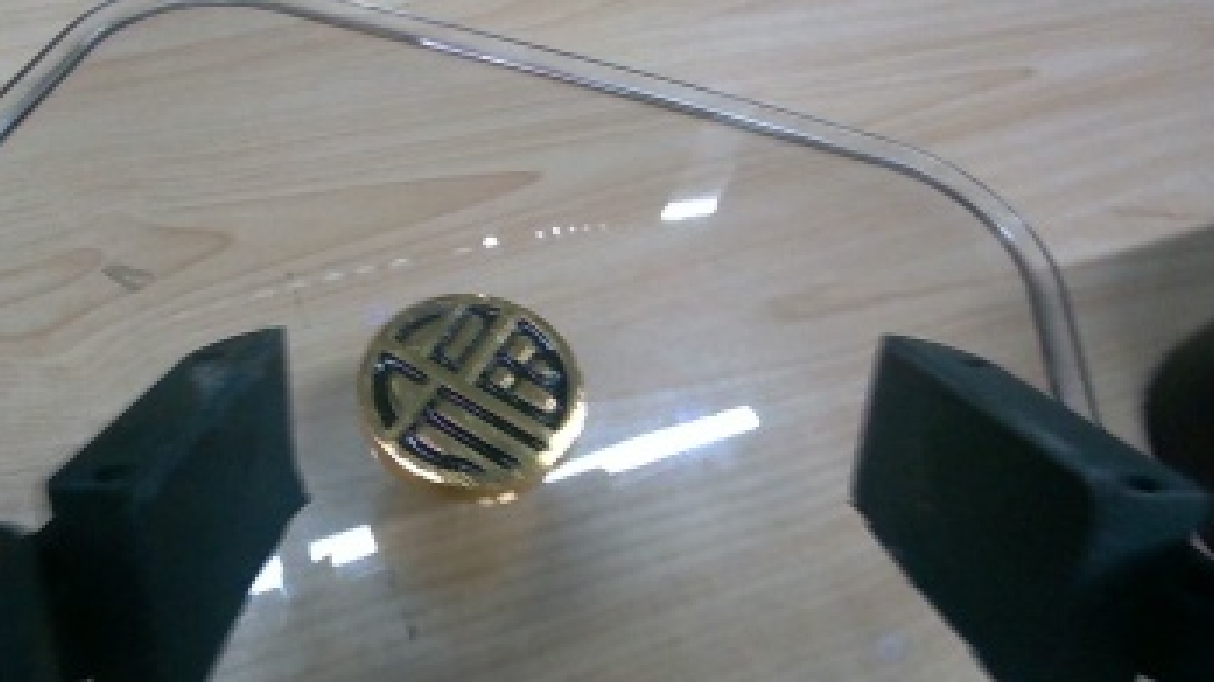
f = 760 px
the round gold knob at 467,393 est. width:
32 millimetres
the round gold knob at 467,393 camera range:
110 millimetres
